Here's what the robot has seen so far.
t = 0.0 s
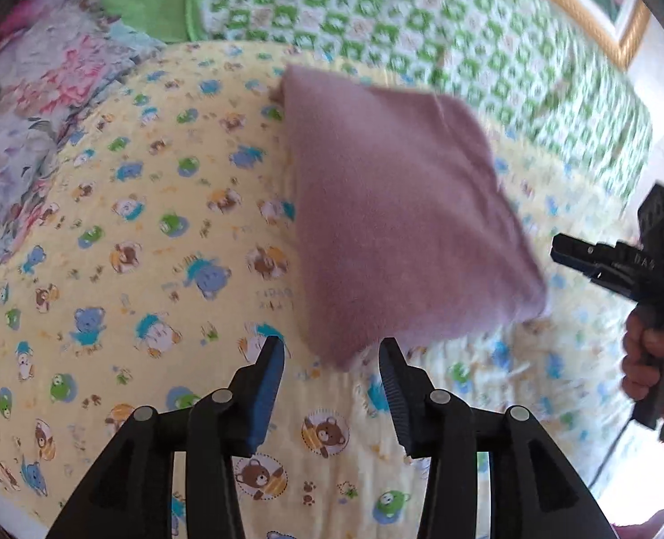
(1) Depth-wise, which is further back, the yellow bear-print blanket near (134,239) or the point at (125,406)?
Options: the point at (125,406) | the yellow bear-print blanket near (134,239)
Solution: the yellow bear-print blanket near (134,239)
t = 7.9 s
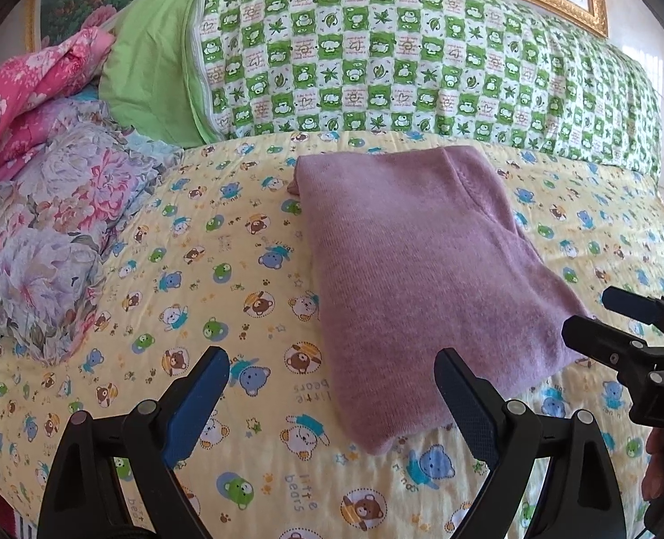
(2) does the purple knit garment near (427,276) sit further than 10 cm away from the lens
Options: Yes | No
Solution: Yes
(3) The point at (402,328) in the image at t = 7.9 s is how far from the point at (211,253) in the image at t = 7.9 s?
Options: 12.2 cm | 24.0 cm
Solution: 24.0 cm
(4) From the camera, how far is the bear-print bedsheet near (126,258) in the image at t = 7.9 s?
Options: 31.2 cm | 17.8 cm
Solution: 31.2 cm
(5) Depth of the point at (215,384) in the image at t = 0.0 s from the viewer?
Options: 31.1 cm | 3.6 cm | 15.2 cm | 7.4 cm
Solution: 15.2 cm
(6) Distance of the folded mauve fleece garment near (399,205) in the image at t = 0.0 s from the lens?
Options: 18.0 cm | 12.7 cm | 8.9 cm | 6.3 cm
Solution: 18.0 cm
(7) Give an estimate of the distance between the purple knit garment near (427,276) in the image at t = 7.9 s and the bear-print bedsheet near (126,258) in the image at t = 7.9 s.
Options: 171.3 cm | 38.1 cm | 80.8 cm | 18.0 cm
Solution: 38.1 cm
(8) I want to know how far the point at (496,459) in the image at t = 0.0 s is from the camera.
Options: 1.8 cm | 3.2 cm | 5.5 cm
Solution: 5.5 cm
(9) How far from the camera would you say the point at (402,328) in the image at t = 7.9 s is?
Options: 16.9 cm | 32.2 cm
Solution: 16.9 cm
